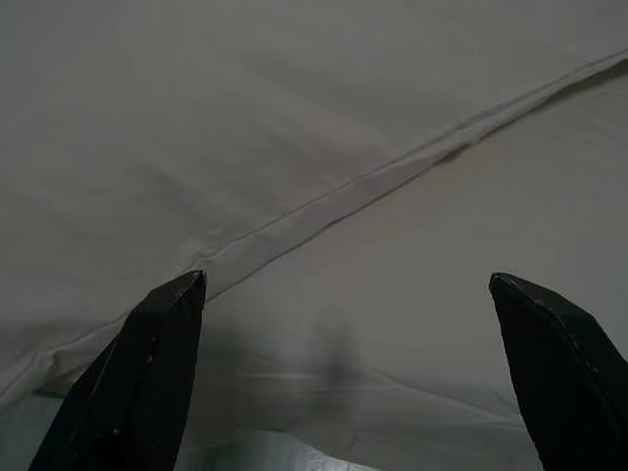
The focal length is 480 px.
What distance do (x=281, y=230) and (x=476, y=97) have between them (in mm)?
147

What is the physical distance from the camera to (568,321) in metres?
0.085

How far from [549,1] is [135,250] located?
1.001 feet

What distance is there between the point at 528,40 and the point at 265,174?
200 mm

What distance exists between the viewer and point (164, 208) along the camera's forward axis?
8.92 inches

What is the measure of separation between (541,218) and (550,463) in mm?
303

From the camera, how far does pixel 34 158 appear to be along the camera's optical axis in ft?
0.676

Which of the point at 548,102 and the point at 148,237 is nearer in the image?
the point at 148,237

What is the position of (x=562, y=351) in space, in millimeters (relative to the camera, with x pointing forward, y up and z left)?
(82, -20, -42)

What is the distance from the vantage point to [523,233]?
0.347 meters

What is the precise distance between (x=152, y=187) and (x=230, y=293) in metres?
0.096

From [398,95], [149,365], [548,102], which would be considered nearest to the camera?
[149,365]

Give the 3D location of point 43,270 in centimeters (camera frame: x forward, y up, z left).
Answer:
(20.8, -1.5, 11.9)

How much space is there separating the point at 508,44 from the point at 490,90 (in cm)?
3.3

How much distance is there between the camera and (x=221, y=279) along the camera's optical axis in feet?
0.896

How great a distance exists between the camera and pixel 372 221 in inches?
12.83

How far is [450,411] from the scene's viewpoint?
0.313m

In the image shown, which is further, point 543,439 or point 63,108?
point 63,108

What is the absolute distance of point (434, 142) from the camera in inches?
11.56

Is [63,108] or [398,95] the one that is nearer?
[63,108]

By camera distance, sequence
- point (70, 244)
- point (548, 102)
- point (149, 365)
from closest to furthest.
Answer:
point (149, 365)
point (70, 244)
point (548, 102)

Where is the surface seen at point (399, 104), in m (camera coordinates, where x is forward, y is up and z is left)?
(0.274, 0.075, -0.049)

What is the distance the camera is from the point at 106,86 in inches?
8.60
